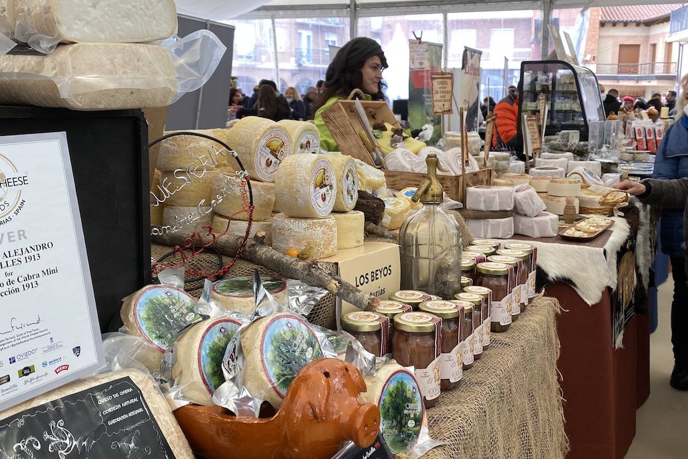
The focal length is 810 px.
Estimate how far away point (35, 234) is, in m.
0.91
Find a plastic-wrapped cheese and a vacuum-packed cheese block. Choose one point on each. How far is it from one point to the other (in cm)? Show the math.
Plastic-wrapped cheese: at (276, 354), depth ≈ 100.9 cm
Vacuum-packed cheese block: at (80, 78), depth ≈ 98.6 cm
Offset across the image ≈ 41.2 cm
Depth offset = 100.9 - 98.6 = 2.3 cm
Straight-line distance = sqrt(offset across the image^2 + depth offset^2) = sqrt(41.2^2 + 2.3^2) = 41.3 cm
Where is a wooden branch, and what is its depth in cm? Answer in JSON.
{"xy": [294, 269], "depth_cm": 131.0}
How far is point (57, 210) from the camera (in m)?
0.94
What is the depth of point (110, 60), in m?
1.02
